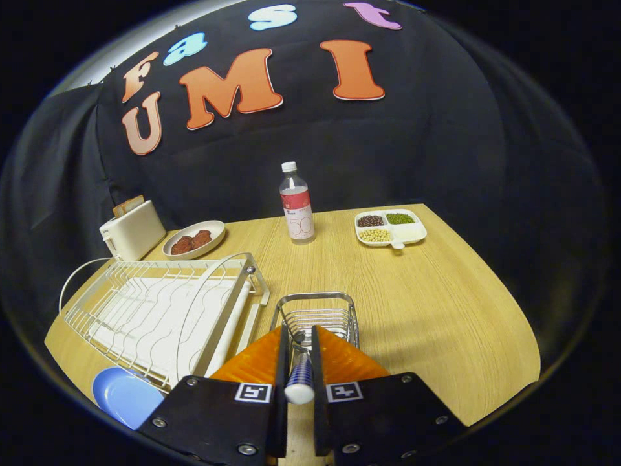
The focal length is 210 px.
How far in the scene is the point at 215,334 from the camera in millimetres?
164

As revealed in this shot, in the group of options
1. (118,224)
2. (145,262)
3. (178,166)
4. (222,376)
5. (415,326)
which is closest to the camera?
(222,376)

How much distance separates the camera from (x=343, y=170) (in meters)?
0.588

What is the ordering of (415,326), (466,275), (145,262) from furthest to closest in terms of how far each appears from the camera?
(145,262) → (466,275) → (415,326)

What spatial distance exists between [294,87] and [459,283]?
25.93 inches

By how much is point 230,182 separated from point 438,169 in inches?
26.24

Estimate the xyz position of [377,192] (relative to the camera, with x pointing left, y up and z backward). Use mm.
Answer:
(-203, 141, -609)

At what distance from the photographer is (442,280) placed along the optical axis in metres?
0.275

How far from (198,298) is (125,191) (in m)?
0.862

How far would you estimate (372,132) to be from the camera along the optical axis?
0.518m

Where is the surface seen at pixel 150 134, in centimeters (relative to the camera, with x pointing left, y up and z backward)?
(61.2, 45.6, -55.9)

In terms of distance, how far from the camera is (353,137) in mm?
534

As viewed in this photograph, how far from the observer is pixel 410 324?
0.714 feet

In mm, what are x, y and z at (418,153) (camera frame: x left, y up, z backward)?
(-322, 270, -527)

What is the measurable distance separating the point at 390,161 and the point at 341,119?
0.196 meters

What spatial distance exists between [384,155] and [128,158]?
3.335 ft

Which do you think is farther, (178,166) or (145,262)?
(178,166)

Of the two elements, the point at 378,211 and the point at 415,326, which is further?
the point at 378,211

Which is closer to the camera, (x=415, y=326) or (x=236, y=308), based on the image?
(x=415, y=326)

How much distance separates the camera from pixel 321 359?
92 millimetres

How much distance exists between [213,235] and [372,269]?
1.393ft

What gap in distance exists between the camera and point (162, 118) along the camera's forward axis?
52.5cm

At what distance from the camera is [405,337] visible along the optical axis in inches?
7.92
